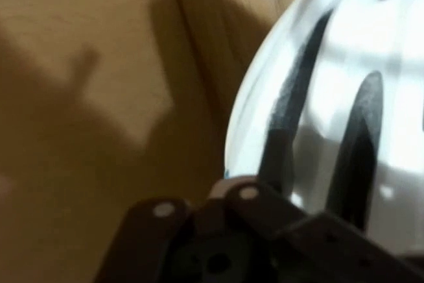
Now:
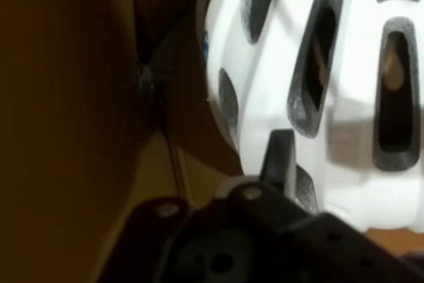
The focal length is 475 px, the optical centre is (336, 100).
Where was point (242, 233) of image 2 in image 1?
on the gripper
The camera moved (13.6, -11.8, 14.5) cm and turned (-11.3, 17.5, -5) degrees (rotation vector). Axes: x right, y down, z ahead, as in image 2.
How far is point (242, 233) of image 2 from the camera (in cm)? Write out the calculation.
Match in image 1: it moves with the camera, so can't triangulate
Depth ~ 11.1 cm
